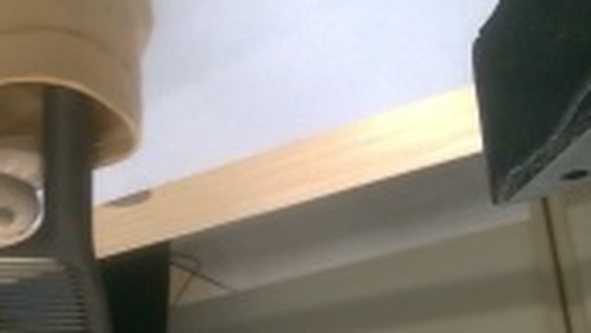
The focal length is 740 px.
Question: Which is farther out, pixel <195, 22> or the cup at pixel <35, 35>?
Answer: pixel <195, 22>

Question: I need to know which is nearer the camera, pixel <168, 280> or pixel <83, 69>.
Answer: pixel <83, 69>

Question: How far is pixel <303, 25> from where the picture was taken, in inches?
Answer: 12.9 inches

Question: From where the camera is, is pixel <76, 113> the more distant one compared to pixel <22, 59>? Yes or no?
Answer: yes

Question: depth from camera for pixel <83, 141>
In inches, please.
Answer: 10.5 inches

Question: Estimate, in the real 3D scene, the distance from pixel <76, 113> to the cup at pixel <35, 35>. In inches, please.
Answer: 1.6 inches

